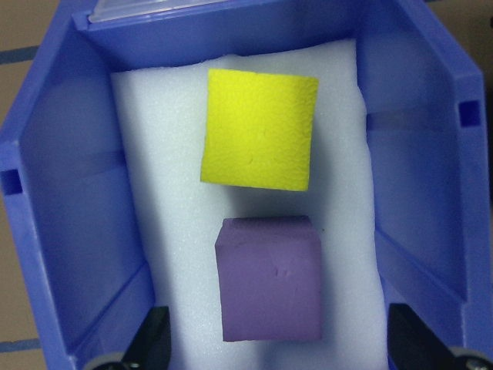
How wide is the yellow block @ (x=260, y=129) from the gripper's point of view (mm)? 57 mm
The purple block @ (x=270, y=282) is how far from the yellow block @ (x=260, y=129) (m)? 0.087 m
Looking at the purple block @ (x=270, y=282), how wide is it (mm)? 59 mm
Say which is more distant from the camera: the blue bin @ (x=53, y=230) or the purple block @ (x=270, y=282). the purple block
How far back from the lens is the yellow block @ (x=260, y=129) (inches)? 7.5 in
